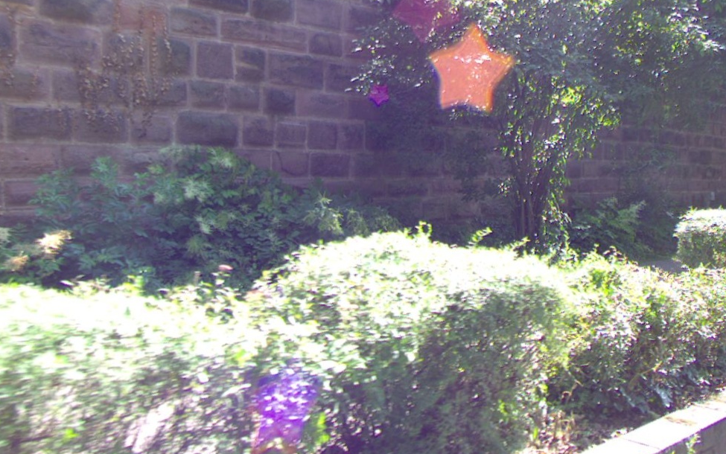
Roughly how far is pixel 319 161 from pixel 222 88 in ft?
6.20

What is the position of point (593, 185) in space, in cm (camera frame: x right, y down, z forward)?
(497, -88, 1628)

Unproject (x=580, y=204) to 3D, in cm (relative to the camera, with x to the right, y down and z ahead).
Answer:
(392, -41, 1363)

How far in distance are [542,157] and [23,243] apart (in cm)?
722

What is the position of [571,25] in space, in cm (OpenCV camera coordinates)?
(255, -239, 913)

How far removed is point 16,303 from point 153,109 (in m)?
3.53

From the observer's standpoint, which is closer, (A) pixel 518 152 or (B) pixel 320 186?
(B) pixel 320 186

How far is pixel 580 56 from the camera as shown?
8520 millimetres

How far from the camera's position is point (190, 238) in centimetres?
825

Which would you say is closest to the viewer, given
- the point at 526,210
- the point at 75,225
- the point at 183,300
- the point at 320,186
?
the point at 183,300

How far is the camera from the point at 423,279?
862cm

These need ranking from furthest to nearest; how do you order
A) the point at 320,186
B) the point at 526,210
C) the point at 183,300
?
the point at 526,210, the point at 320,186, the point at 183,300

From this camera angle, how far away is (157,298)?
22.1 ft

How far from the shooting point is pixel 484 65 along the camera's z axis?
869 centimetres

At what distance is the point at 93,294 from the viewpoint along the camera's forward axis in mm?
7042

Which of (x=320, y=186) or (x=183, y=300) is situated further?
(x=320, y=186)

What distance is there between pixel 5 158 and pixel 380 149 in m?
5.69

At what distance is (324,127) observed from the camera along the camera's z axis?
10.6 m

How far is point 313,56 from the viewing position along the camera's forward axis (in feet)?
33.9

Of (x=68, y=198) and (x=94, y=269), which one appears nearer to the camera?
(x=94, y=269)

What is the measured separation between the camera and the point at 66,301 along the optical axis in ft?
20.3

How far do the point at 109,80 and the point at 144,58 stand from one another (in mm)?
560

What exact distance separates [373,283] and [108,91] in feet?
12.1
